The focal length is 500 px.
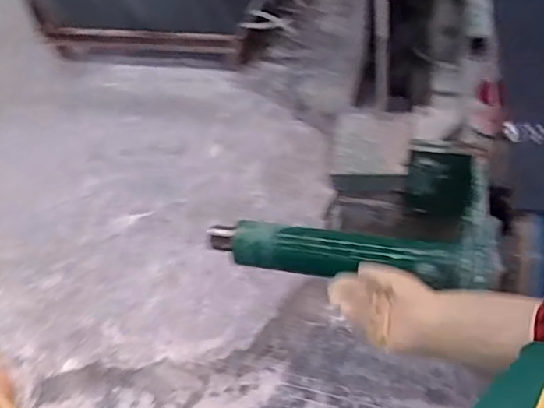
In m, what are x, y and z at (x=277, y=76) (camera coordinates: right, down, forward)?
(0.027, -0.682, 2.670)

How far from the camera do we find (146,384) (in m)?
1.485

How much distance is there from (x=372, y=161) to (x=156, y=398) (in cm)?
93.5

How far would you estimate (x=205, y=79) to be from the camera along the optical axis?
2715 mm

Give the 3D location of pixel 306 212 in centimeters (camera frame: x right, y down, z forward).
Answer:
(13.1, 3.4, 188.9)

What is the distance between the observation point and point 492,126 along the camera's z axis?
1096 millimetres

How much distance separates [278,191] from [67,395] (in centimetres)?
101.9

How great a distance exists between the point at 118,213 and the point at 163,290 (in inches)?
18.44

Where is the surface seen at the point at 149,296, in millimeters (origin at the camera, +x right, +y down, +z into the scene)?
(-409, 308, 1661)

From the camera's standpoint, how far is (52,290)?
170.8 centimetres

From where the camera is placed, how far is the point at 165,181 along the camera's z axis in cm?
207.2

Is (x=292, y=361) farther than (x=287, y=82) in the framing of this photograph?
No

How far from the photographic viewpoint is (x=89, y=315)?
5.281 ft

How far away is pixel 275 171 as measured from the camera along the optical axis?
80.92 inches

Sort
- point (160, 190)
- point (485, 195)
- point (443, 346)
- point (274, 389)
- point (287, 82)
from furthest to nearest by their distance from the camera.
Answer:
point (287, 82) → point (160, 190) → point (274, 389) → point (485, 195) → point (443, 346)

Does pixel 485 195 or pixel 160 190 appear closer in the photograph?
pixel 485 195

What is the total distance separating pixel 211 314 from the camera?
1.602m

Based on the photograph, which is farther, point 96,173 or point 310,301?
point 96,173

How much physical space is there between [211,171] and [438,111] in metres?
0.981

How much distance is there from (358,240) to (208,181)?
1244 millimetres

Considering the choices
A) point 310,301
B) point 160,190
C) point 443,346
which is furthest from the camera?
point 160,190

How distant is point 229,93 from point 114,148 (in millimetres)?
665

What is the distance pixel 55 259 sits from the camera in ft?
6.249
